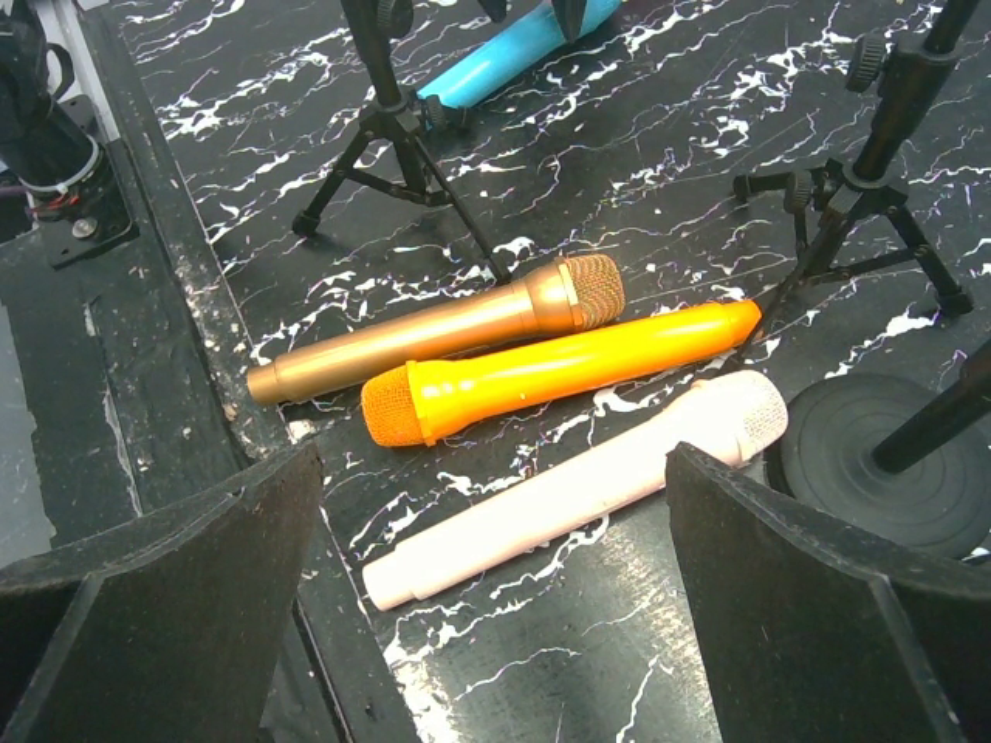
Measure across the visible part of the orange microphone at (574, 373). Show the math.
Physical span ~ 22.0 cm
Edges: (364, 414), (742, 341)
Apparent span = sqrt((742 - 364)**2 + (414 - 341)**2) = 385 px
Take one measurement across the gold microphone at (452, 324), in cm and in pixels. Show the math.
Physical span ~ 23.0 cm
Edges: (249, 375), (620, 283)
Apparent span = sqrt((620 - 249)**2 + (375 - 283)**2) = 382 px
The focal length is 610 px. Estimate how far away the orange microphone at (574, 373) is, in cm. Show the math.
Depth = focal length * physical span / apparent span = 610 * 22.0 / 385 = 34.9 cm
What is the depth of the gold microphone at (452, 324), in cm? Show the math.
Depth = focal length * physical span / apparent span = 610 * 23.0 / 382 = 36.7 cm
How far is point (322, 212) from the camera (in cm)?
46.0
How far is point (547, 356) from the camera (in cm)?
34.3
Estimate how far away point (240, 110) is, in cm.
52.6
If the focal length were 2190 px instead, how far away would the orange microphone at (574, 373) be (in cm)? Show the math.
Depth = focal length * physical span / apparent span = 2190 * 22.0 / 385 = 125.1 cm
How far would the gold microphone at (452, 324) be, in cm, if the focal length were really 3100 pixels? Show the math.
Depth = focal length * physical span / apparent span = 3100 * 23.0 / 382 = 186.6 cm
